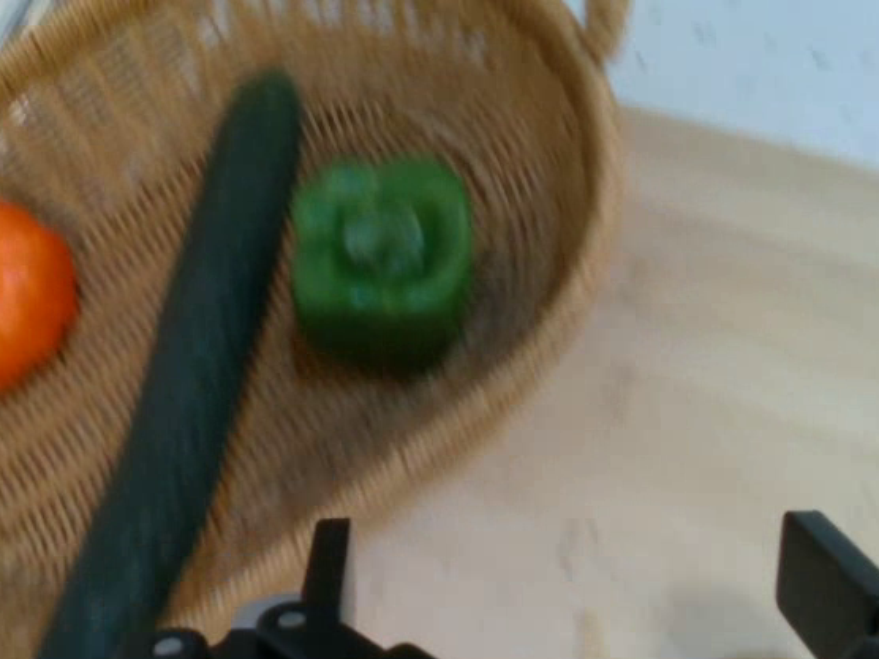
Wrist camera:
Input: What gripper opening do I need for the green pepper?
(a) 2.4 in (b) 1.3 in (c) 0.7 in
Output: (a)
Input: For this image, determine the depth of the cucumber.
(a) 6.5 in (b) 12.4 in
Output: (b)
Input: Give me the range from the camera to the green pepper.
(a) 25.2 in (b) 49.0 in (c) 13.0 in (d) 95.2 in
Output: (c)
